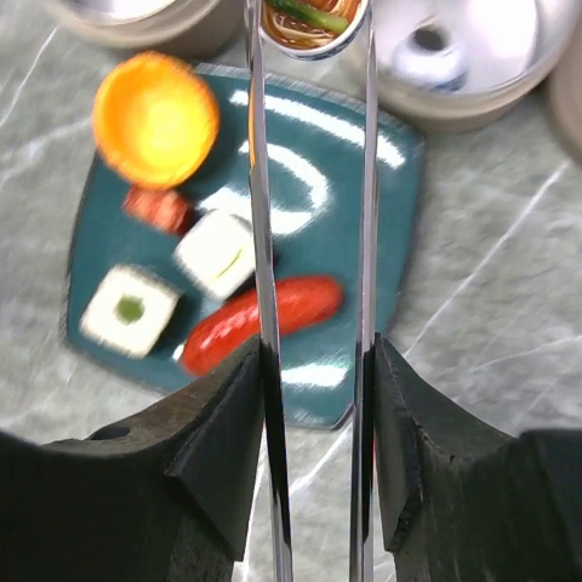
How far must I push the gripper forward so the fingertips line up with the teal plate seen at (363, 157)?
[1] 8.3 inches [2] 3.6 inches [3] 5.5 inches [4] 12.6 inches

3

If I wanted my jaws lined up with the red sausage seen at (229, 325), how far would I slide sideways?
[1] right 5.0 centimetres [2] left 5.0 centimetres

2

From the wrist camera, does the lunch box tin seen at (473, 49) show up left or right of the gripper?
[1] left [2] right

2

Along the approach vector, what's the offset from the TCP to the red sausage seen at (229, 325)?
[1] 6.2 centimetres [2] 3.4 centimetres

1

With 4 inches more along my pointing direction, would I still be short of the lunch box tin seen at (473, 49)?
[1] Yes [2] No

1

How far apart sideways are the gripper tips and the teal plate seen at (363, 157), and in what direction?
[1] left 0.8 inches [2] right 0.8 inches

2

